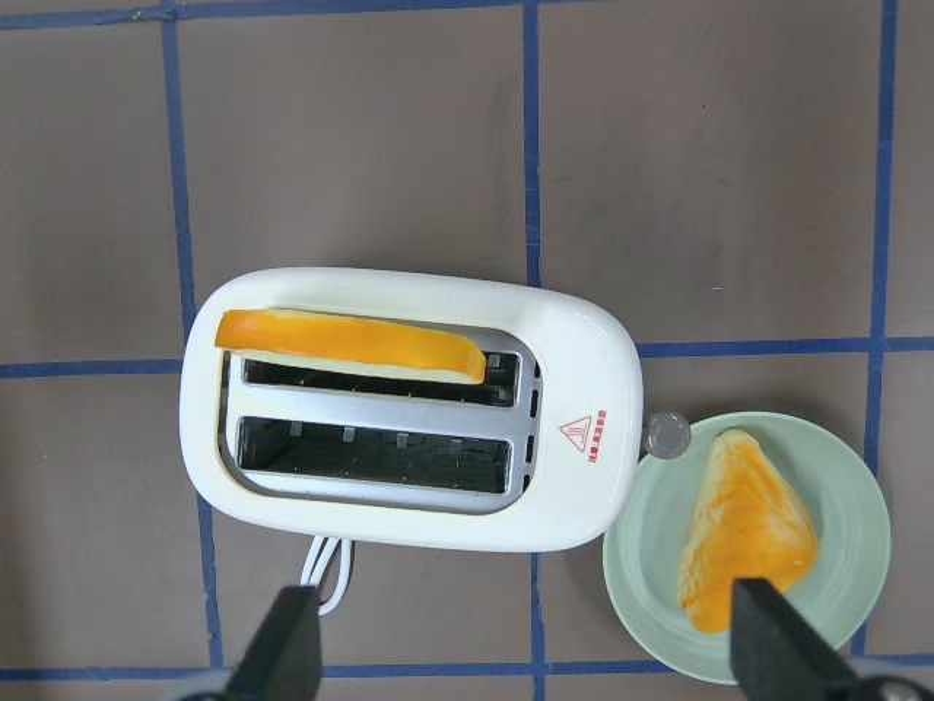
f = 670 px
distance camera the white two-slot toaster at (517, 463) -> About 31.8 cm from the camera.
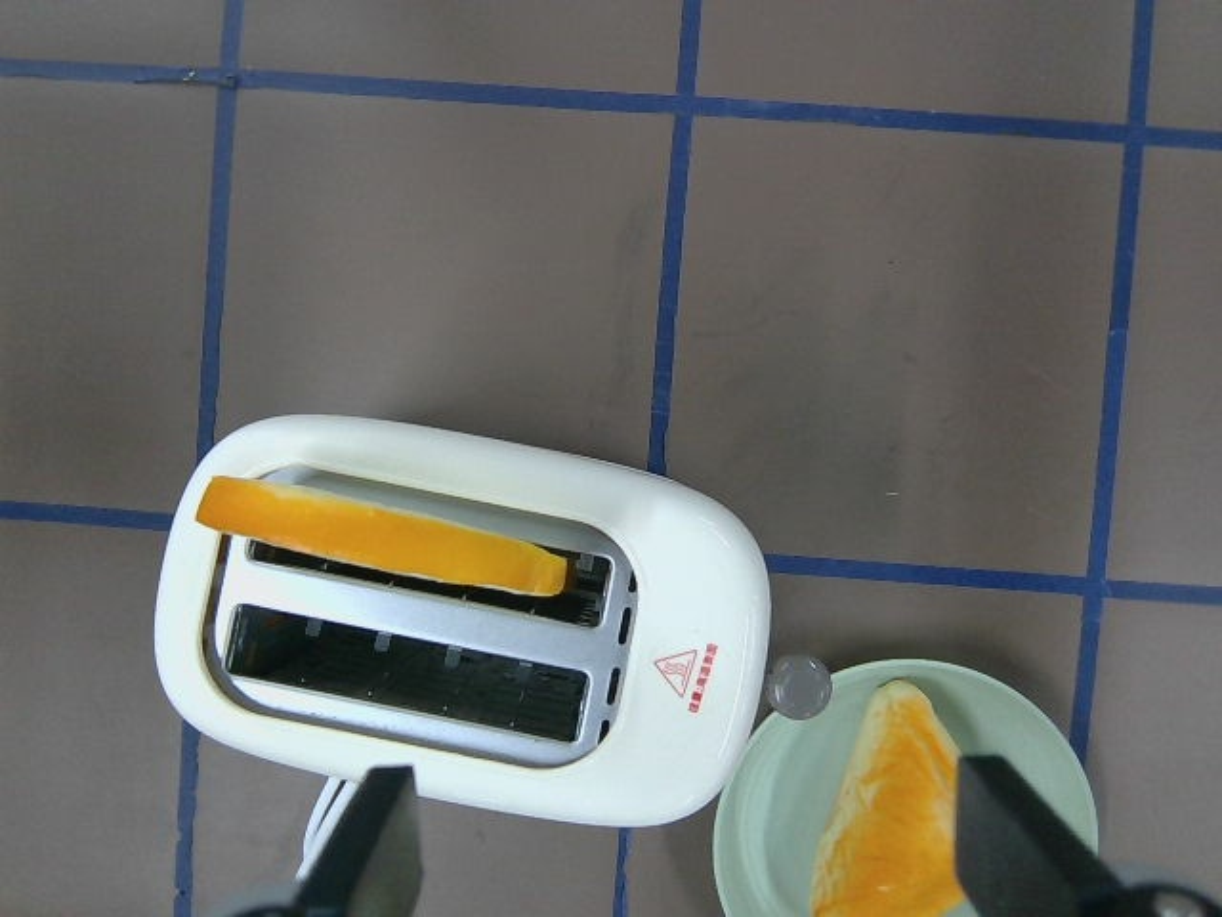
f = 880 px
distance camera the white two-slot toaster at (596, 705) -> About 31.4 cm from the camera.
